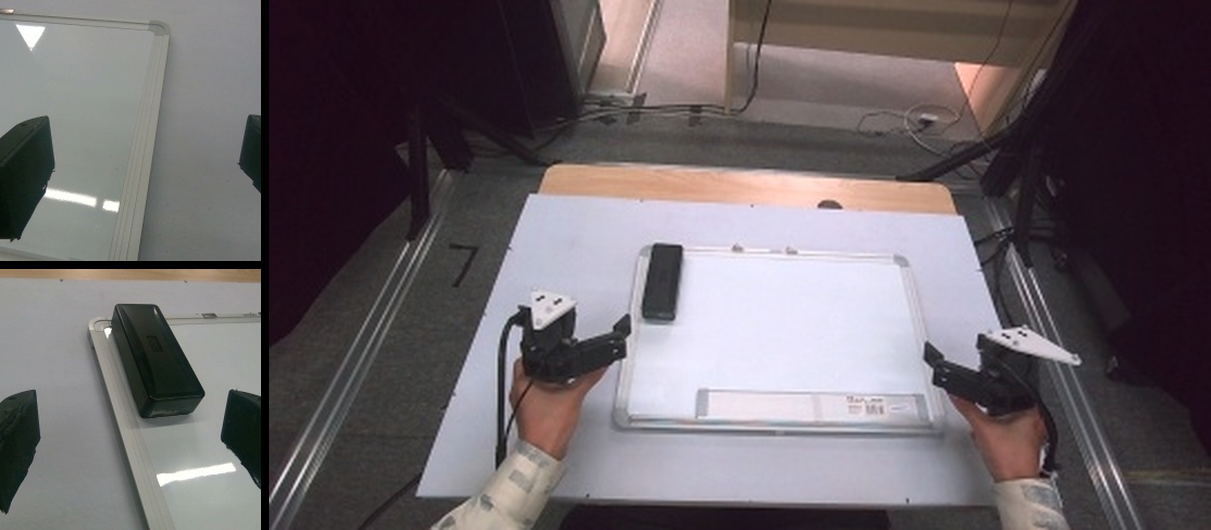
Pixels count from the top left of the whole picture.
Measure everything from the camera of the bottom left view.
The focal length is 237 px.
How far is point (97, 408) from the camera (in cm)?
20.9
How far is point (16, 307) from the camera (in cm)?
28.3
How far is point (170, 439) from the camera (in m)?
0.193
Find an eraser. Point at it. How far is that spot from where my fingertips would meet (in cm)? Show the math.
Where the fingertips would meet: at (127, 403), depth ≈ 11.2 cm
Eraser: at (156, 358), depth ≈ 20.2 cm
Ahead = object depth - fingertip depth = 20.2 - 11.2 = 9.0 cm
Right of the fingertips ≈ 3.2 cm
Down from the fingertips ≈ -3.7 cm
Straight-line distance = √(ahead² + right² + down²) = √(9.0² + 3.2² + (-3.7)²) = 10.2 cm
